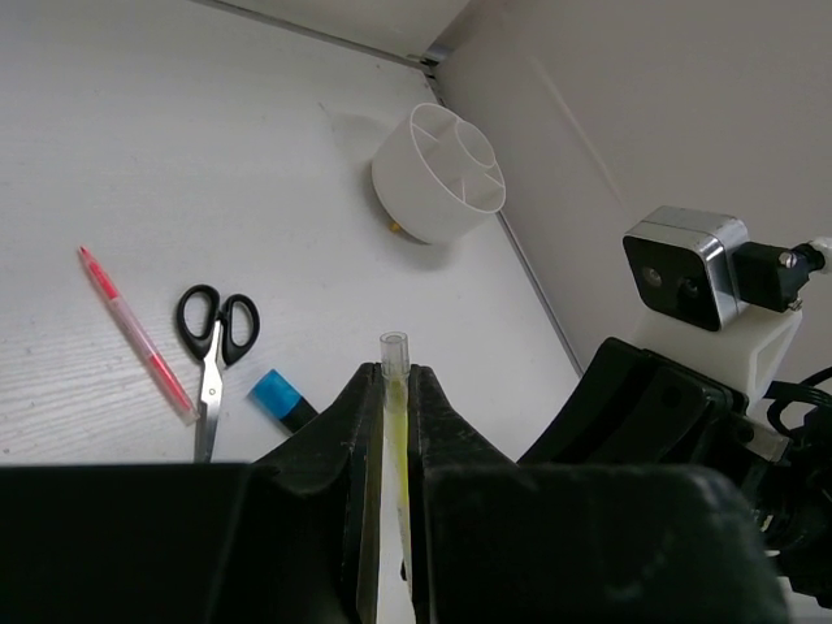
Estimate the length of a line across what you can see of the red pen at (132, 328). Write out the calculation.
True span ≈ 14.5 cm
Edge pixels: (79, 249), (194, 421)
Span in the image = √((194 − 79)² + (421 − 249)²) = 207 px
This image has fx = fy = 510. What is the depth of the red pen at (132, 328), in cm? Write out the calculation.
Distance from the camera = focal length × true span ÷ span in the image = 510 × 14.5 ÷ 207 = 35.7 cm
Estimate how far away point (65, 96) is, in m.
0.395
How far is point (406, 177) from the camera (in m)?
0.542
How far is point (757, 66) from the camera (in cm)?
60.0
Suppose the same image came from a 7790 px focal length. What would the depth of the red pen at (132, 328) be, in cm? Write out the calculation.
Distance from the camera = focal length × true span ÷ span in the image = 7790 × 14.5 ÷ 207 = 545.7 cm
